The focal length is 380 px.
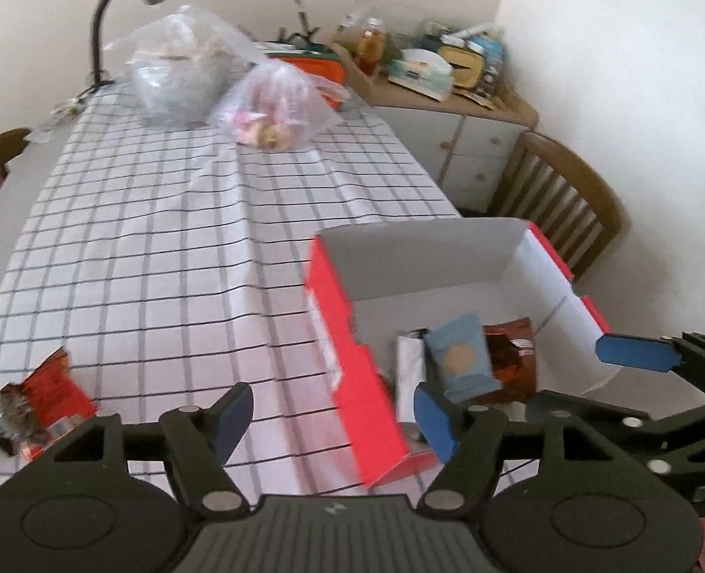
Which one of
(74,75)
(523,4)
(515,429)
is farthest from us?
(523,4)

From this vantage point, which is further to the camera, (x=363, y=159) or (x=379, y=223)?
(x=363, y=159)

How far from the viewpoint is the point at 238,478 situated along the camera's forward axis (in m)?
0.27

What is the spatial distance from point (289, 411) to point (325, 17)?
102.7cm

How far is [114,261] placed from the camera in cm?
38.6

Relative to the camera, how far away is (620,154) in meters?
0.77

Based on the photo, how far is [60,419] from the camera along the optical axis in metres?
0.23

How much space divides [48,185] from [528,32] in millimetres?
1332

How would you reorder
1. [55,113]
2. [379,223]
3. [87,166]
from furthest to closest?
[55,113] > [87,166] > [379,223]

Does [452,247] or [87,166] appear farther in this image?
[87,166]

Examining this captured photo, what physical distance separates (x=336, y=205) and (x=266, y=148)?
181 mm

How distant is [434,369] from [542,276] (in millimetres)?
182

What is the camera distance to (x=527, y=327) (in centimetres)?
37.3

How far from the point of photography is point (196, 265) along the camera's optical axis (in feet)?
1.33

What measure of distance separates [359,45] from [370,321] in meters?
0.76

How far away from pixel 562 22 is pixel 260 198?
1.05m

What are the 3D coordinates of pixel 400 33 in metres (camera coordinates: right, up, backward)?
(0.153, 0.765, -0.952)

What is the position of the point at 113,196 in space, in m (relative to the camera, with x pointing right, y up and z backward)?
(-0.345, 0.135, -0.460)

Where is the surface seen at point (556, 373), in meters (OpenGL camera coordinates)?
(0.248, -0.102, -0.401)

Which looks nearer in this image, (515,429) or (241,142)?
(515,429)

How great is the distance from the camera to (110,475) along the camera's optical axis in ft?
0.19

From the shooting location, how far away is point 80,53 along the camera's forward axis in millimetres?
649

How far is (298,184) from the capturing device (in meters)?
0.55
